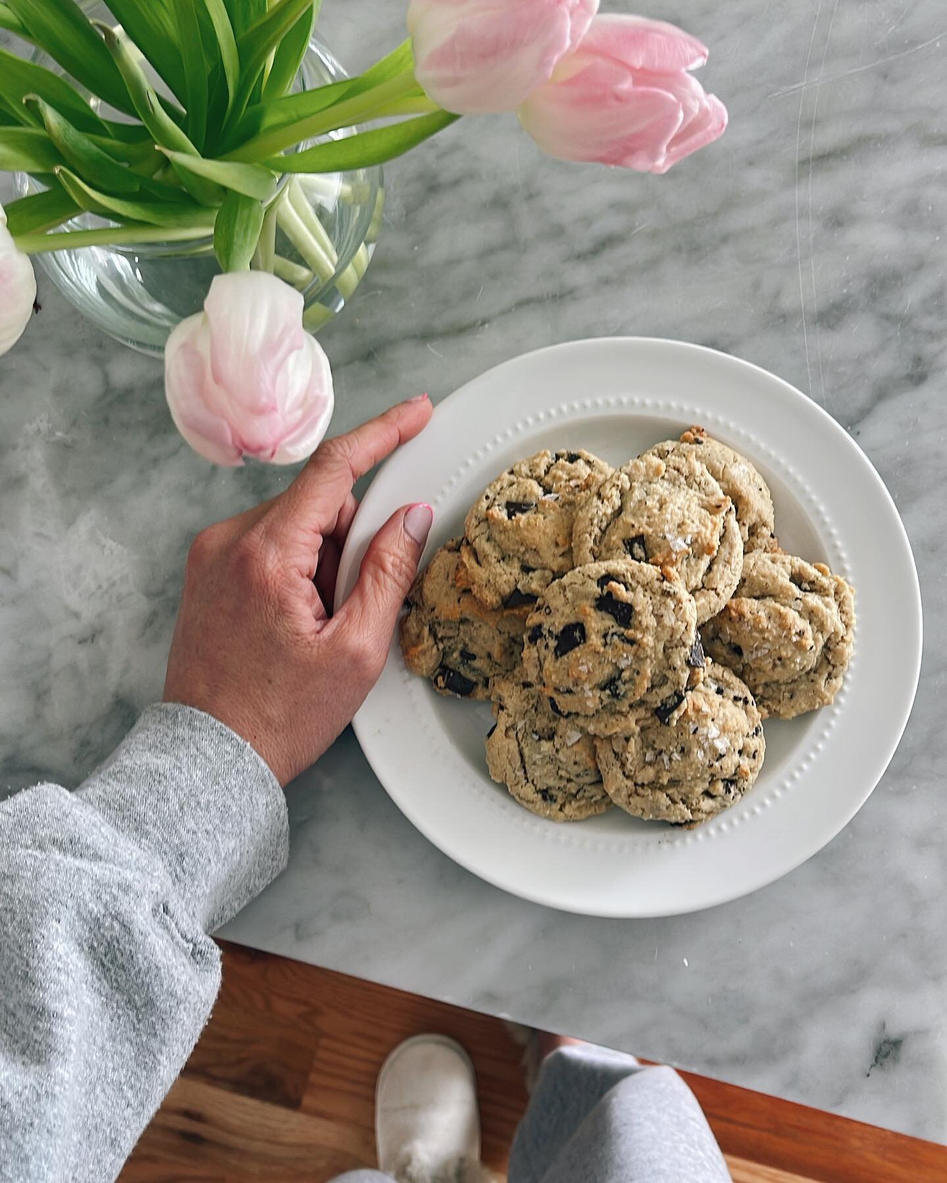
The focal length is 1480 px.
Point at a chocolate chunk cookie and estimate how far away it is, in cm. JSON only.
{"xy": [611, 641], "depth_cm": 59.7}
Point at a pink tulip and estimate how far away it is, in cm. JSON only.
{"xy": [627, 98], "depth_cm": 44.5}
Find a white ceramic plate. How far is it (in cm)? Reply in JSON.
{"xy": [807, 523], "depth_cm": 66.0}
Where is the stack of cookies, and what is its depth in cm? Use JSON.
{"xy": [629, 629], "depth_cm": 59.6}
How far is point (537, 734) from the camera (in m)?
0.633
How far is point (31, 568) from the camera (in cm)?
71.5
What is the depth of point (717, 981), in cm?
67.6
